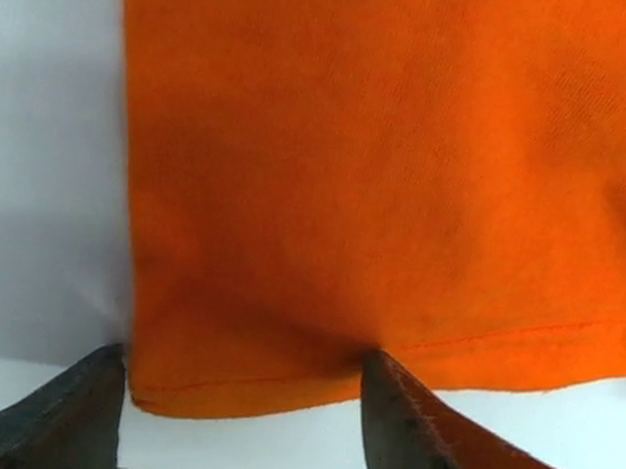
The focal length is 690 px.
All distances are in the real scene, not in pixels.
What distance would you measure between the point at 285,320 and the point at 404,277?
2.7 cm

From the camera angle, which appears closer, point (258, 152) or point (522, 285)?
point (258, 152)

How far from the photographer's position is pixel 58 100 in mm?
110

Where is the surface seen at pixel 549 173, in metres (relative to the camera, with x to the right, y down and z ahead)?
(0.045, -0.012, 0.133)

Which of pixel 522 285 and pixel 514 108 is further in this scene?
pixel 522 285

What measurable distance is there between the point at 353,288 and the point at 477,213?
29mm

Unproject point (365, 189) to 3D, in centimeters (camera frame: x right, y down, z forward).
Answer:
(1.0, -0.8, 12.8)

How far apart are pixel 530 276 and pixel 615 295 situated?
0.079 ft

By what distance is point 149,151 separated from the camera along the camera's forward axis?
0.384 ft

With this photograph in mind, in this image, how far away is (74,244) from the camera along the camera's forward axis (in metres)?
0.128

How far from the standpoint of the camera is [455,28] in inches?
4.41

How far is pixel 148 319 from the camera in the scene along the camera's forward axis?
0.140 meters

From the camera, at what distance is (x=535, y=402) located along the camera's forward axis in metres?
0.185

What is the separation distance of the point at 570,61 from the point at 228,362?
0.090 m

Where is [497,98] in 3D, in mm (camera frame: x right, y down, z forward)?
(32, -23, 120)

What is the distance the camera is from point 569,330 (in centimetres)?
16.2

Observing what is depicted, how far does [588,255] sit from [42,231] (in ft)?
0.363

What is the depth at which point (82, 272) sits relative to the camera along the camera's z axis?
132 mm

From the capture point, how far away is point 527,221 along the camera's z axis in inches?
5.45
